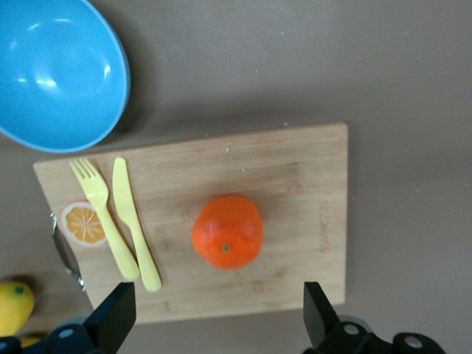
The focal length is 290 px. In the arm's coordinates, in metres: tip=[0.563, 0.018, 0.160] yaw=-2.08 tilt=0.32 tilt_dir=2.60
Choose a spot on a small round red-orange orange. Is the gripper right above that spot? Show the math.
Small round red-orange orange: at (227, 231)
Going straight down, the gripper lands at: (229, 180)
Gap right in the image ≈ -0.001 m
Gap up in the image ≈ -0.027 m
Image right, in the arm's axes = (cos(yaw), sin(yaw)) = (cos(-2.08), sin(-2.08)) = (-0.487, -0.873)
Image up, in the arm's axes = (-sin(yaw), cos(yaw)) = (0.873, -0.487)
Move = gap right × image right + gap up × image up = -0.001 × (-0.487, -0.873) + (-0.027) × (0.873, -0.487) = (-0.023, 0.014) m
New position = tip + move = (0.563, 0.018) + (-0.023, 0.014) = (0.540, 0.032) m
Length of the move = √((-0.023)² + 0.014²) = 0.027 m
Lined up (within 0.02 m)? 0.027 ≥ 0.02, so no
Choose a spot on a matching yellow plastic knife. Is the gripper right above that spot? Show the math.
Matching yellow plastic knife: at (135, 223)
Going straight down, the gripper lands at: (229, 180)
Gap right in the image ≈ -0.108 m
Gap up in the image ≈ -0.049 m
Image right, in the arm's axes = (cos(yaw), sin(yaw)) = (cos(-2.08), sin(-2.08)) = (-0.487, -0.873)
Image up, in the arm's axes = (-sin(yaw), cos(yaw)) = (0.873, -0.487)
Move = gap right × image right + gap up × image up = -0.108 × (-0.487, -0.873) + (-0.049) × (0.873, -0.487) = (0.010, 0.118) m
New position = tip + move = (0.563, 0.018) + (0.010, 0.118) = (0.573, 0.136) m
Length of the move = √(0.010² + 0.118²) = 0.118 m
Lined up (within 0.02 m)? 0.118 ≥ 0.02, so no
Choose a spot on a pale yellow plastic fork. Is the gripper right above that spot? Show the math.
Pale yellow plastic fork: at (102, 217)
Going straight down, the gripper lands at: (229, 180)
Gap right in the image ≈ -0.142 m
Gap up in the image ≈ -0.038 m
Image right, in the arm's axes = (cos(yaw), sin(yaw)) = (cos(-2.08), sin(-2.08)) = (-0.487, -0.873)
Image up, in the arm's axes = (-sin(yaw), cos(yaw)) = (0.873, -0.487)
Move = gap right × image right + gap up × image up = -0.142 × (-0.487, -0.873) + (-0.038) × (0.873, -0.487) = (0.036, 0.142) m
New position = tip + move = (0.563, 0.018) + (0.036, 0.142) = (0.599, 0.160) m
Length of the move = √(0.036² + 0.142²) = 0.146 m
Lined up (within 0.02 m)? 0.146 ≥ 0.02, so no
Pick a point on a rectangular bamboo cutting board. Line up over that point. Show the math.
Rectangular bamboo cutting board: at (295, 184)
Going straight down, the gripper lands at: (229, 180)
Gap right in the image ≈ 0.071 m
Gap up in the image ≈ -0.006 m
Image right, in the arm's axes = (cos(yaw), sin(yaw)) = (cos(-2.08), sin(-2.08)) = (-0.487, -0.873)
Image up, in the arm's axes = (-sin(yaw), cos(yaw)) = (0.873, -0.487)
Move = gap right × image right + gap up × image up = 0.071 × (-0.487, -0.873) + (-0.006) × (0.873, -0.487) = (-0.040, -0.059) m
New position = tip + move = (0.563, 0.018) + (-0.040, -0.059) = (0.523, -0.041) m
Length of the move = √((-0.040)² + (-0.059)²) = 0.071 m
Lined up before the move (within 0.02 m)? 0.071 ≥ 0.02, so no
